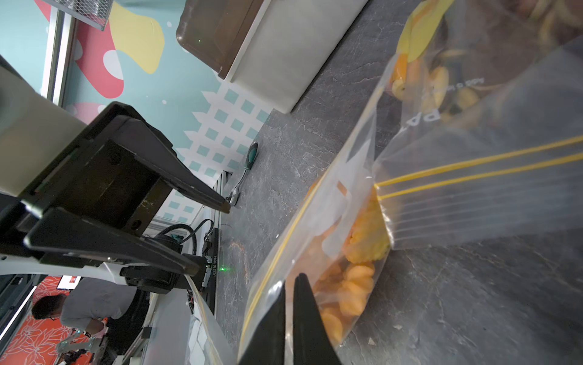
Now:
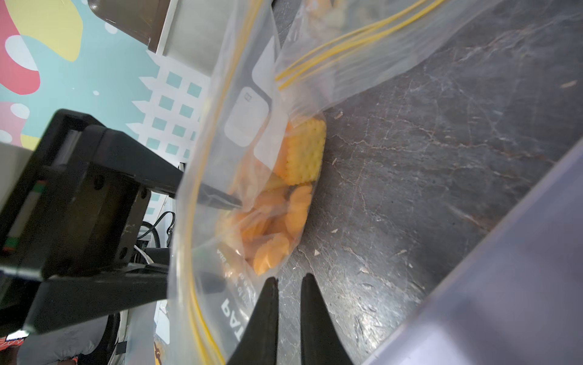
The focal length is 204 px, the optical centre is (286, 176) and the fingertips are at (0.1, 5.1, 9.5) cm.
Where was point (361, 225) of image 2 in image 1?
[436, 338]
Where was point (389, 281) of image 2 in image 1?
out of view
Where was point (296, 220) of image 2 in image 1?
[353, 306]
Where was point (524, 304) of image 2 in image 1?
out of view
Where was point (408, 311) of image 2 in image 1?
out of view
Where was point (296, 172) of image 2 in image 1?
[359, 250]
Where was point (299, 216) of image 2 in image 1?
[357, 303]
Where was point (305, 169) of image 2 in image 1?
[370, 248]
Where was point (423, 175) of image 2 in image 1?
[536, 315]
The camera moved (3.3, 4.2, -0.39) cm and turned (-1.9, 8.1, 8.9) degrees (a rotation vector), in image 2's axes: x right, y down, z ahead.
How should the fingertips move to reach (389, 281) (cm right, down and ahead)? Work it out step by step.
Same point in image 1: out of view, so can't triangulate
Depth ≈ 12.3 cm
Right of the camera ≈ 6.2 cm
Down from the camera ≈ 5.9 cm
Offset = (right, down, depth) − fingertips = (6.2, 5.9, 12.3) − (0.1, 5.1, 9.5) = (6.1, 0.8, 2.8) cm
If I closed now, would that point be between the fingertips? no
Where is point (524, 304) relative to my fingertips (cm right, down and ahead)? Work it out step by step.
Same point in image 1: out of view, so can't triangulate
Depth ≈ 8.2 cm
Right of the camera ≈ 9.6 cm
Down from the camera ≈ 4.8 cm
Offset = (right, down, depth) − fingertips = (9.6, 4.8, 8.2) − (0.1, 5.1, 9.5) = (9.5, -0.3, -1.3) cm
If I closed now, would that point be between the fingertips? no
